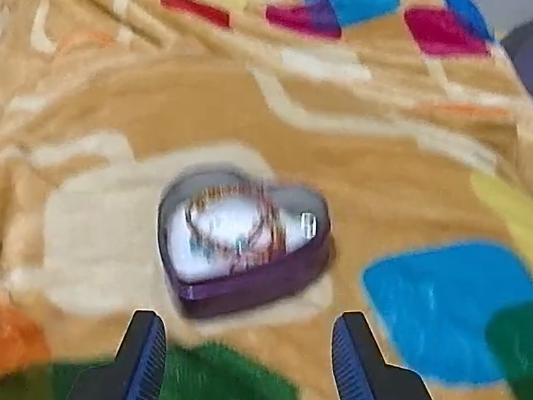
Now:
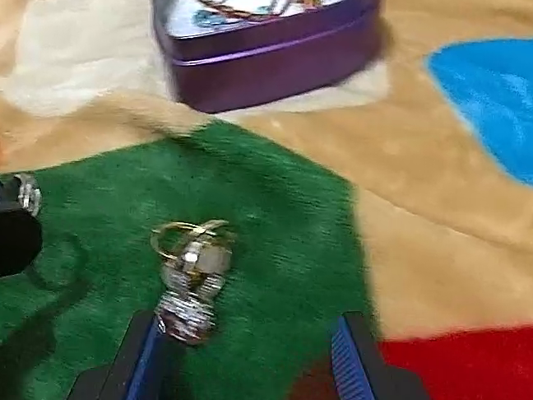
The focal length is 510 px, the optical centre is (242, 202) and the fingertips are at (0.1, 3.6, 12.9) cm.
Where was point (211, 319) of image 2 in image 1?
out of view
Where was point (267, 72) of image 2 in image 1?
[245, 288]
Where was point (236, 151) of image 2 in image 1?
[223, 362]
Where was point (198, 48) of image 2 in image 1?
[197, 283]
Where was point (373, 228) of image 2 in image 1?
out of view
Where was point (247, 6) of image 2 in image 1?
[229, 235]
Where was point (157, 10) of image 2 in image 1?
[161, 229]
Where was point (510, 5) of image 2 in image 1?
[433, 216]
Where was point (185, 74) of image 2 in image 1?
[184, 289]
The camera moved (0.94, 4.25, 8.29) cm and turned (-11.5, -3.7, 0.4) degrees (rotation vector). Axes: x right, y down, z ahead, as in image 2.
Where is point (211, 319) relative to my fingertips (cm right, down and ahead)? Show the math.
In image 1: out of view, so can't triangulate
Depth ~ 12.8 cm
Right of the camera = (x - centre x) * depth / focal length = (211 - 242) * 12.8 / 510 = -0.8 cm
Down from the camera = (y - centre y) * depth / focal length = (319 - 202) * 12.8 / 510 = 2.9 cm
From the fingertips = (right, down, depth) - fingertips = (-0.8, 2.9, 12.8) - (0.1, 3.6, 12.9) = (-0.9, -0.7, -0.1) cm
Would the fingertips close on that exact spot? yes
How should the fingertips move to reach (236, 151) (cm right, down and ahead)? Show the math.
In image 1: (223, 362)
Lens distortion: small
Corrected for the turn = (223, 362) rotated by (11.5, 3.7, -0.4) degrees = (257, 255)
Disparity in y = 255 - 151 = 104 px
Pixels from centre = 255 - 202 = 53 px
Depth = (focal length * move down - pixels from centre * move ahead) / disparity = (510 * 4.25 - 53 * 8.29) / 104 = (2167.5 - 439.37) / 104 = 1728.13 / 104 = 16.6 cm
Right of the camera = (x - centre x) * depth / focal length = (236 - 242) * 16.6 / 510 = -0.2 cm
Down from the camera = (y - centre y) * depth / focal length = (151 - 202) * 16.6 / 510 = -1.7 cm
From the fingertips = (right, down, depth) - fingertips = (-0.2, -1.7, 16.6) - (0.1, 3.6, 12.9) = (-0.3, -5.3, 3.7) cm
Would the fingertips close on that exact spot? no
